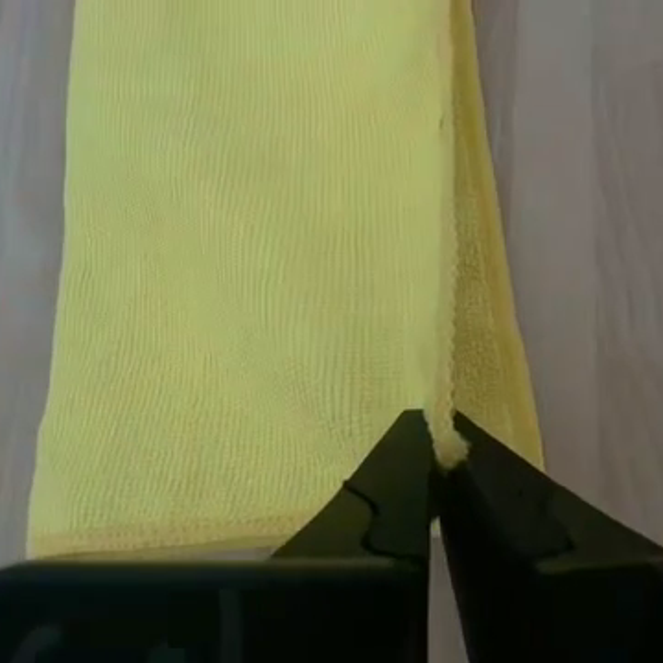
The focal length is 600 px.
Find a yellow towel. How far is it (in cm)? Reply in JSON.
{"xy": [286, 304], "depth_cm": 17.5}
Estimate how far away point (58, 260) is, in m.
0.21
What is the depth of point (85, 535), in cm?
17.0
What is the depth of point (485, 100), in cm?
18.8
